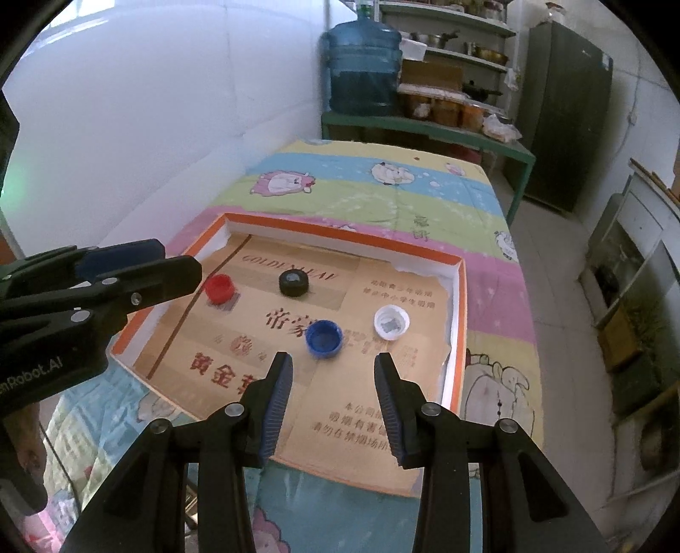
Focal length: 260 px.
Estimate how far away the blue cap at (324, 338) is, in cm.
21.2
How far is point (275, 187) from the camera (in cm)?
42.4
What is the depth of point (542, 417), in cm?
16.4
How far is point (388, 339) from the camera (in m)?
0.218
